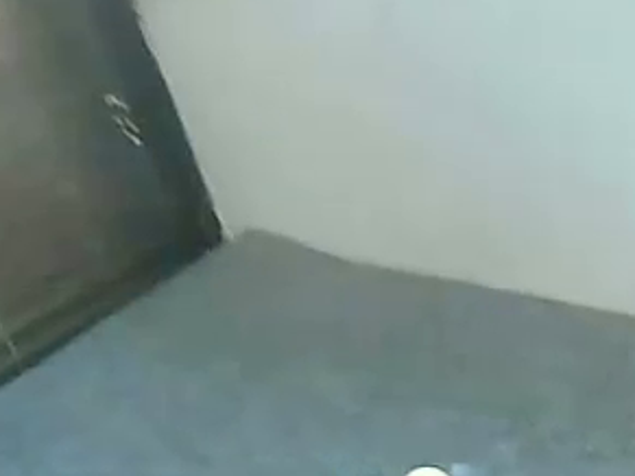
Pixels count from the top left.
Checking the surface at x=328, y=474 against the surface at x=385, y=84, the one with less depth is the surface at x=328, y=474.
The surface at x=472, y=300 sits 642 millimetres from the camera.
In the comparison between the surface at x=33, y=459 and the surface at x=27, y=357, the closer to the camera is the surface at x=33, y=459.
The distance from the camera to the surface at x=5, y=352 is 779 millimetres.
